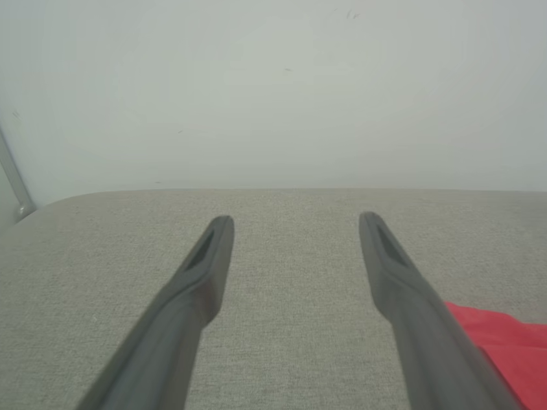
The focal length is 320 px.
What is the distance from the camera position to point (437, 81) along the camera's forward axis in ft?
1.86

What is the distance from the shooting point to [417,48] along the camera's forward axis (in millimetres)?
542

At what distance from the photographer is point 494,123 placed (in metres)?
0.60

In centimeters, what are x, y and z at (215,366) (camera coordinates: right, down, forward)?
(-4.3, 12.0, 24.5)

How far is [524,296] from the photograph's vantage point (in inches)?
11.00

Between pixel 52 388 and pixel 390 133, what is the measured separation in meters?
0.62

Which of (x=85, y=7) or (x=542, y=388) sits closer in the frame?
(x=542, y=388)

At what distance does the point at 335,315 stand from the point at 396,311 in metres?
0.22

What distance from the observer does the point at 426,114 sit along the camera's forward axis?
0.60m

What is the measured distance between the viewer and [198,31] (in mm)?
556

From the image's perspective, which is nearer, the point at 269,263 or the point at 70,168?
the point at 269,263

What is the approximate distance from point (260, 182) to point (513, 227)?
473mm

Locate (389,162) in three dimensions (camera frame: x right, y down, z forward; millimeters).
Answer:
(246, -91, 657)

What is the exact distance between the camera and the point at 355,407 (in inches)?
8.44

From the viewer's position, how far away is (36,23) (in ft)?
1.84

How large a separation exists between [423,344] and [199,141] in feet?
2.12

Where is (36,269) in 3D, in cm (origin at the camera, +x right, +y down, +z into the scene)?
(-24.7, 6.8, 35.9)

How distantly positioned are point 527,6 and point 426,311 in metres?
0.70

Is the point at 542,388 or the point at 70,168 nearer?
the point at 542,388

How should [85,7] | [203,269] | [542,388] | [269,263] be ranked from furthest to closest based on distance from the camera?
[85,7] → [269,263] → [542,388] → [203,269]

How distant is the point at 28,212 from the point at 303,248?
2.226 ft

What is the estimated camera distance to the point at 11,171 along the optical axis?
70.0 cm

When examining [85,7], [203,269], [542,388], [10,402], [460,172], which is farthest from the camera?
[460,172]
